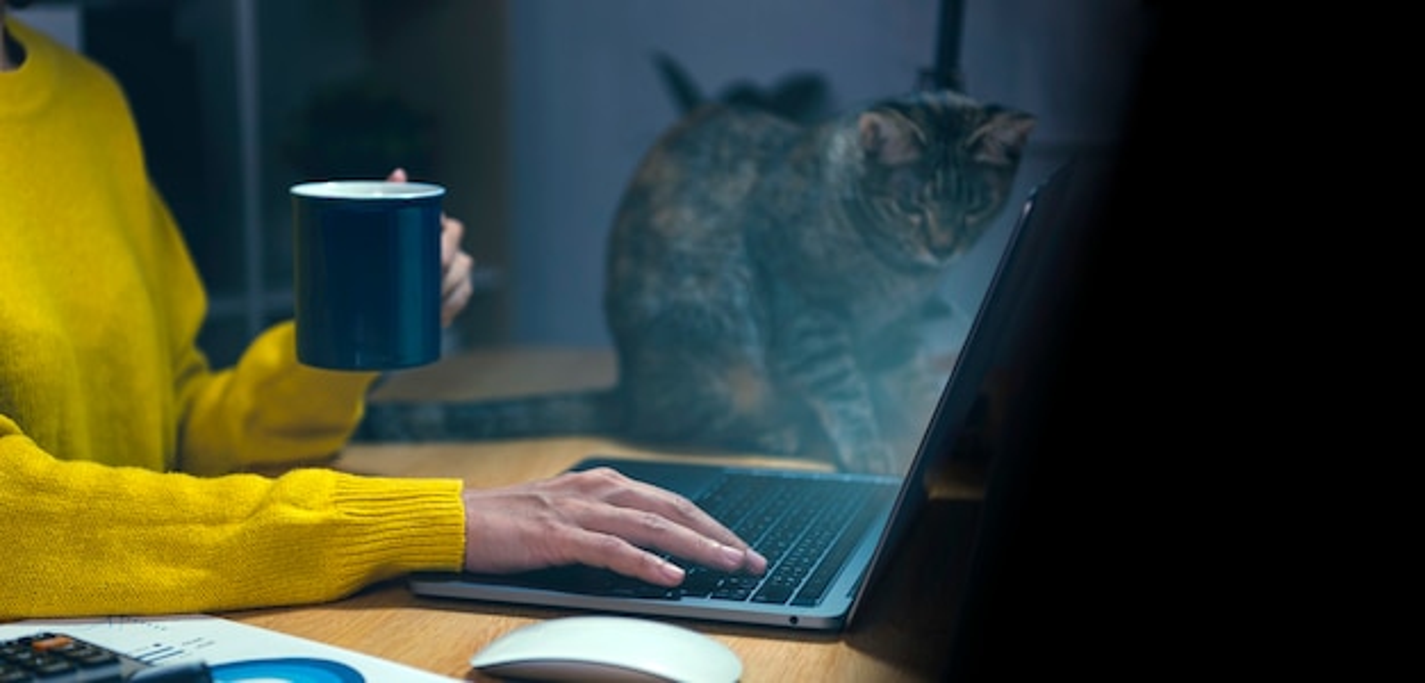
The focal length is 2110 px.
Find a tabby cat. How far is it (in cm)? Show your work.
Pixel: (775, 283)
Opposite edges: (365, 438), (1030, 128)
Span in pixels = √((1030 − 365)² + (438 − 128)²) = 734 px
Physical span ≈ 48.5 cm
Depth = focal length × physical span / span in pixels = 2110 × 48.5 / 734 = 139.4 cm
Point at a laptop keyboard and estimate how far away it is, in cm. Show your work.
Pixel: (770, 529)
Opposite edges: (511, 579), (893, 492)
Span in pixels = √((893 − 511)² + (579 − 492)²) = 392 px
Physical span ≈ 20.0 cm
Depth = focal length × physical span / span in pixels = 2110 × 20.0 / 392 = 107.7 cm
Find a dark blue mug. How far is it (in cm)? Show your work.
Pixel: (367, 274)
Opposite edges: (365, 180), (369, 369)
Span in pixels = √((369 − 365)² + (369 − 180)²) = 189 px
Physical span ≈ 9.3 cm
Depth = focal length × physical span / span in pixels = 2110 × 9.3 / 189 = 103.8 cm
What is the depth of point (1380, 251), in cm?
107.0
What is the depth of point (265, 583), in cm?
99.7
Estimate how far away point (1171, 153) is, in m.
1.127
